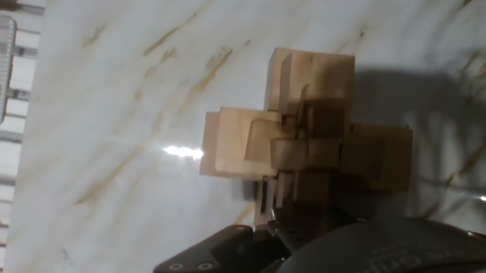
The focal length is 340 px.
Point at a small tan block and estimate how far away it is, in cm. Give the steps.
Pixel: (287, 150)
Endpoints: (271, 155), (306, 155)
Apparent size = 306 - 271 = 35 px
Actual size ~ 2.2 cm
Depth = focal length * actual size / apparent size = 340 * 2.2 / 35 = 21.4 cm
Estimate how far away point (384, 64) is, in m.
0.38
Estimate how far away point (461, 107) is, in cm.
38.1
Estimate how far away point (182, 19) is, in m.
0.36
